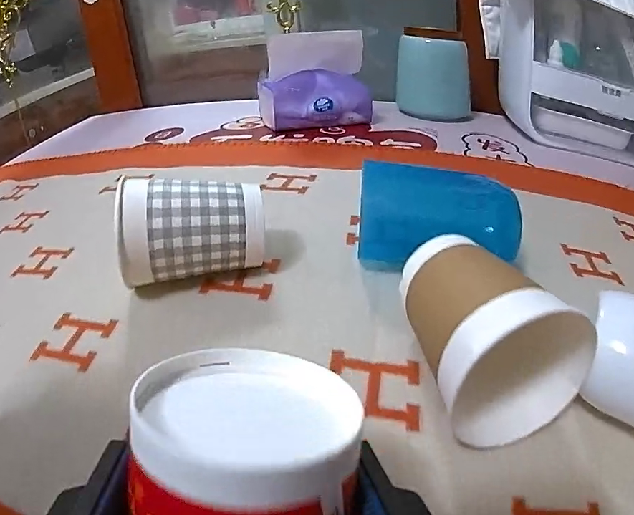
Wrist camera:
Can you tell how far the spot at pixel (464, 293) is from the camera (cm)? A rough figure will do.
17
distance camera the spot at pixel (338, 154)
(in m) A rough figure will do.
0.47
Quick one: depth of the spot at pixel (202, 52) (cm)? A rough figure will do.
74
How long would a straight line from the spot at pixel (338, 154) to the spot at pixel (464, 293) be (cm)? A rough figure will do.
32
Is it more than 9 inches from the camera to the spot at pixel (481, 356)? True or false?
false
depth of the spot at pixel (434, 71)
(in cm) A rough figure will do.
57
